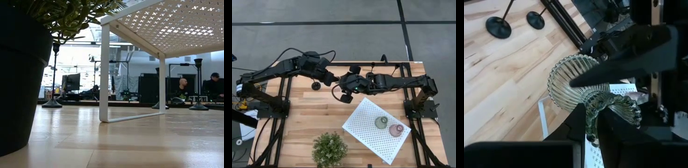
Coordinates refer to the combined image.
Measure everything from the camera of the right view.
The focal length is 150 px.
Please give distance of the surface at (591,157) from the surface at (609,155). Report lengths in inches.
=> 11.4 inches
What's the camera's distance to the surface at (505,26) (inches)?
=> 17.9 inches
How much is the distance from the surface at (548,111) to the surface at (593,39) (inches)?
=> 15.9 inches
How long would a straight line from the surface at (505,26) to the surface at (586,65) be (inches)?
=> 16.3 inches
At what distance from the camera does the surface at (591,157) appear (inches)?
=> 13.0 inches
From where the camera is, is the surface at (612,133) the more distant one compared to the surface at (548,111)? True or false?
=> false
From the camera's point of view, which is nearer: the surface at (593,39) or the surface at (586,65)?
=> the surface at (586,65)
